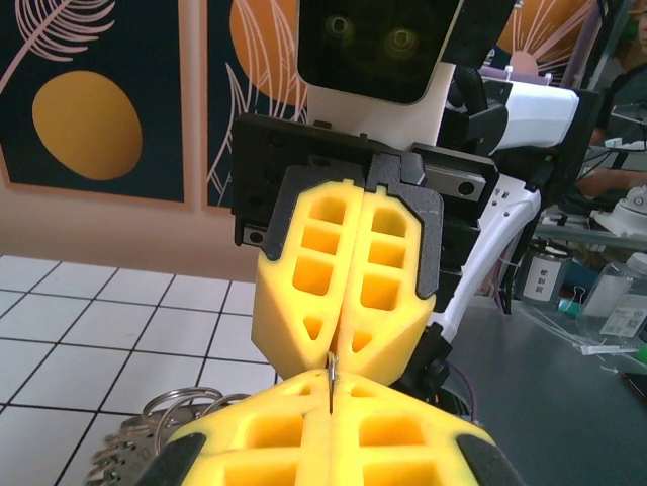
depth offset pixel (42, 256) relative to pixel (564, 187): 32 cm
farther target (pixel (18, 241), pixel (487, 443)): Pixel (18, 241)
measured depth of pixel (113, 312): 61 cm
pixel (448, 80)-pixel (517, 163) closer to camera: Pixel (448, 80)
est. distance pixel (517, 163) to pixel (18, 241): 86 cm
